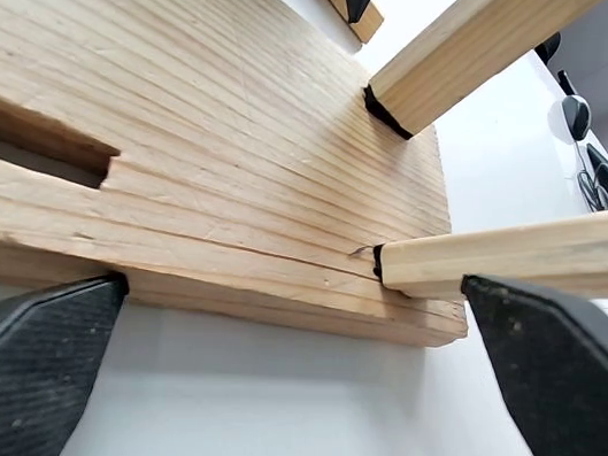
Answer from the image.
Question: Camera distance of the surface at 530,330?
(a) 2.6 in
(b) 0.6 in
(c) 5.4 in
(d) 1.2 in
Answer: a

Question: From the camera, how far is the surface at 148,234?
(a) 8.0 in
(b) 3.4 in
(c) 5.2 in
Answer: b

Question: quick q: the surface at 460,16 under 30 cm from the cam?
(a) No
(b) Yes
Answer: b

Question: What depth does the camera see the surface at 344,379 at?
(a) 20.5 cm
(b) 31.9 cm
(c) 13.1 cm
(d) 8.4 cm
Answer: c

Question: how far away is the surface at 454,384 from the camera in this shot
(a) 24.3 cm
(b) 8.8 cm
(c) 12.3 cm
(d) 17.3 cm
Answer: d

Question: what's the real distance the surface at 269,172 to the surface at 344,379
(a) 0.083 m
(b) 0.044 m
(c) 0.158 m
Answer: a

